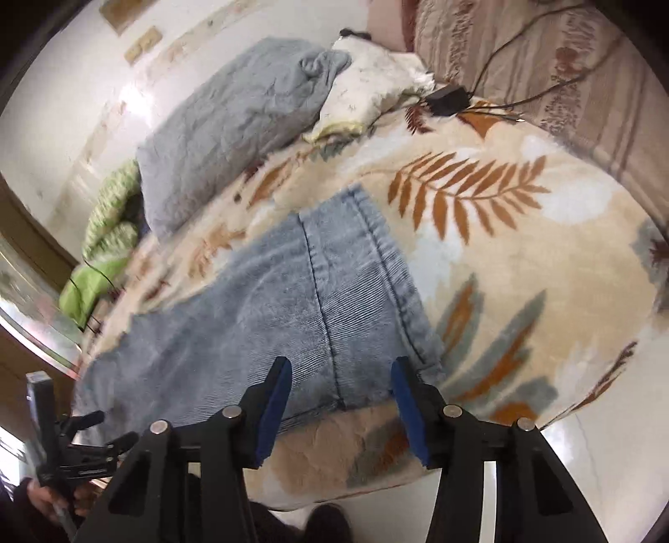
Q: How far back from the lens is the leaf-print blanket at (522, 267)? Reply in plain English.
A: The depth of the leaf-print blanket at (522, 267) is 132 mm.
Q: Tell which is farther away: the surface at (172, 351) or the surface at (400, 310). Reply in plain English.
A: Comparing how far the surface at (172, 351) and the surface at (400, 310) are from the camera, the farther is the surface at (172, 351).
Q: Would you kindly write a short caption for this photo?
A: Gripper facing denim on a leaf-patterned bed
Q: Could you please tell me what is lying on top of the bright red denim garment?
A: The denim garment is actually blue, and nothing appears to be lying on top of it.
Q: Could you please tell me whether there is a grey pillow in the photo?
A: Yes, there is.
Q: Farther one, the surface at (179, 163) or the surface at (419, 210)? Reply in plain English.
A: Of the surface at (179, 163) and the surface at (419, 210), the one with the larger depth is the surface at (179, 163).
